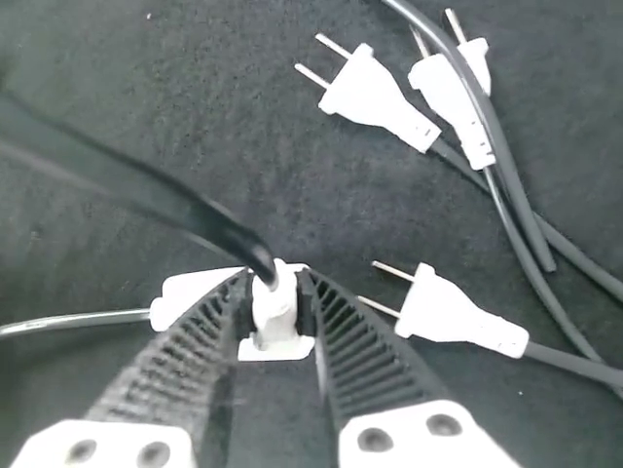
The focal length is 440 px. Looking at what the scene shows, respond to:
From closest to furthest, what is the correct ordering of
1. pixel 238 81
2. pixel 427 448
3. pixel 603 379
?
1. pixel 427 448
2. pixel 603 379
3. pixel 238 81

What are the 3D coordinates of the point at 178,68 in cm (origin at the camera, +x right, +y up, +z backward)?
(-4.8, 5.9, -16.6)

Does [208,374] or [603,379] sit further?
[603,379]

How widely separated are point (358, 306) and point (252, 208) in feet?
0.206

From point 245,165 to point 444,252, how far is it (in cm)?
7.5

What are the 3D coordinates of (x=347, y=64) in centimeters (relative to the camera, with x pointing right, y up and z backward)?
(1.3, 5.2, -14.2)

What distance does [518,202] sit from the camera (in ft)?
0.446

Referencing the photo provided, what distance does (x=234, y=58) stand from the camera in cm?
16.2

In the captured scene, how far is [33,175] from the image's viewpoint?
6.97 inches

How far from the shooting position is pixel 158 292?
0.164 m

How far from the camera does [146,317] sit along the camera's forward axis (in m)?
0.165

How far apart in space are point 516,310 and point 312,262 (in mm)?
67

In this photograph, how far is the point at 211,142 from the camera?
162 mm

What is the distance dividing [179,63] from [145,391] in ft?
0.407

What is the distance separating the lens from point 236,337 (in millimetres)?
107

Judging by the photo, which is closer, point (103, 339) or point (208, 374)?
point (208, 374)

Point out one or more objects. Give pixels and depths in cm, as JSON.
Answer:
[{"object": "loose two-prong plug", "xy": [453, 314], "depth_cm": 14.1}, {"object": "white plug", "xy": [274, 314], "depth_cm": 11.7}, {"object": "counter", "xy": [146, 116], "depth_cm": 16.8}]

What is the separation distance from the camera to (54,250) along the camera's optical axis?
174 millimetres
